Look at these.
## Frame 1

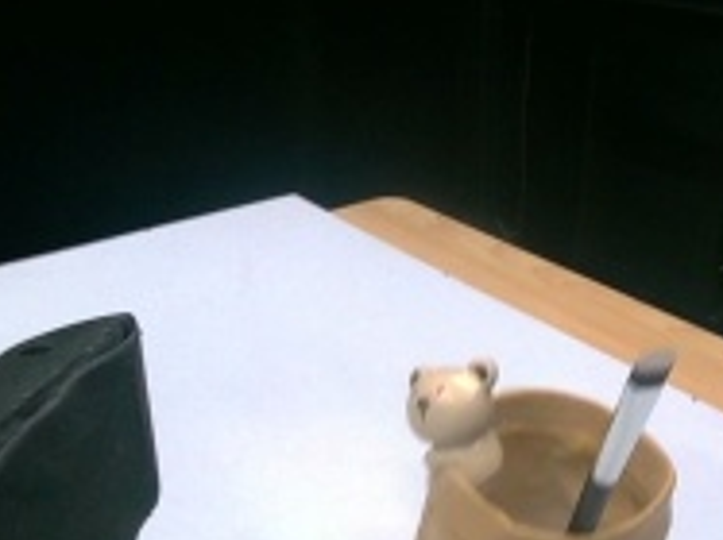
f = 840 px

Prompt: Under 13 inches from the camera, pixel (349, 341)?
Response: No

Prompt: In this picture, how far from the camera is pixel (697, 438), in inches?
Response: 15.2

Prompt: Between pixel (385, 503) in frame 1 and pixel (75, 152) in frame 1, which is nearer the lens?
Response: pixel (385, 503) in frame 1

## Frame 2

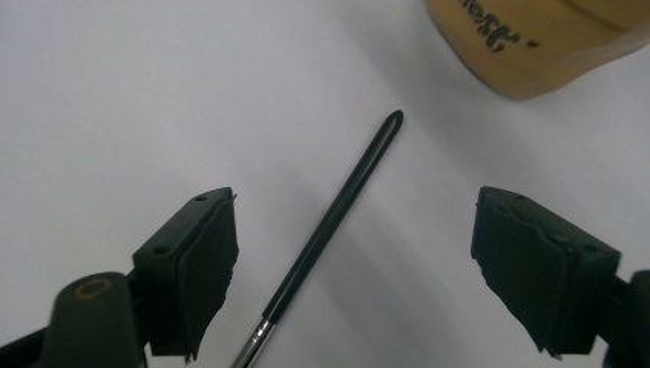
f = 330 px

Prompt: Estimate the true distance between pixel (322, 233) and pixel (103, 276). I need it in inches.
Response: 3.4

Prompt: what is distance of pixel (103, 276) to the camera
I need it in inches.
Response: 2.5

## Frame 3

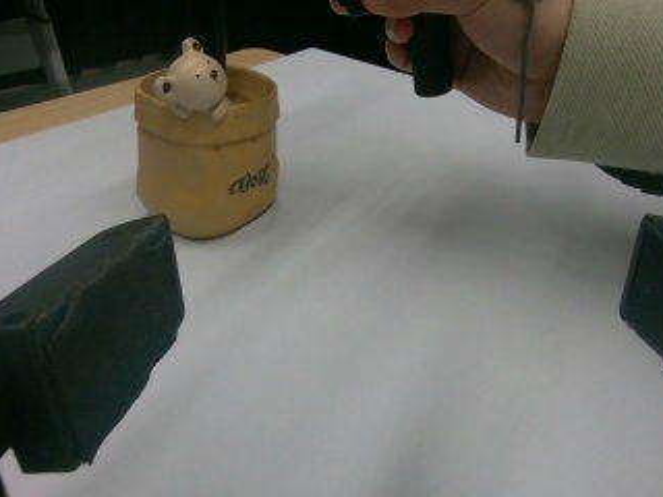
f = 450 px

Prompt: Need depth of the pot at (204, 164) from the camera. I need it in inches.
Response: 9.6

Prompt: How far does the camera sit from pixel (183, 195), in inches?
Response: 10.0

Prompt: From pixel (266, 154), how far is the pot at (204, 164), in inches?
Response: 1.6

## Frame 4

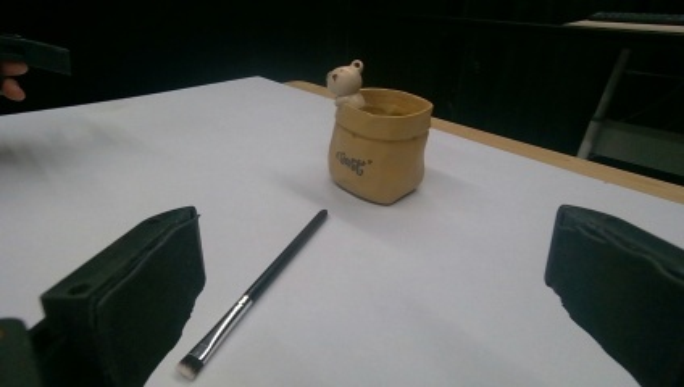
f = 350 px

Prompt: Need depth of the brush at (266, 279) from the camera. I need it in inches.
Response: 8.3

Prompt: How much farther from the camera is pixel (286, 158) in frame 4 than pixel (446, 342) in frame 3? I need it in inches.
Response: 5.8

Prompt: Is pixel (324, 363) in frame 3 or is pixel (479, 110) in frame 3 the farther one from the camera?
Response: pixel (479, 110) in frame 3

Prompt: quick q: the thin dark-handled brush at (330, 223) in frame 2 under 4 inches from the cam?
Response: No

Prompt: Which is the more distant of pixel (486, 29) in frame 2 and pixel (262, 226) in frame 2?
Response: pixel (262, 226) in frame 2

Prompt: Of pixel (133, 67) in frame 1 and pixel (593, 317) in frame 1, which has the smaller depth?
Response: pixel (593, 317) in frame 1

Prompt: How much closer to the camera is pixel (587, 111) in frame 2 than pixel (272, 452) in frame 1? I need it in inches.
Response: 9.9

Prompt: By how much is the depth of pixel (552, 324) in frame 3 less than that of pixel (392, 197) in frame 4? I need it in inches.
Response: 2.0

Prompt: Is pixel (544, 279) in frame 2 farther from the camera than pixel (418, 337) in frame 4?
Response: No

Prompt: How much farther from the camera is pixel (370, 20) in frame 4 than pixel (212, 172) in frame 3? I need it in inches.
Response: 43.9

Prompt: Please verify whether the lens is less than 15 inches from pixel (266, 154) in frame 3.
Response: Yes

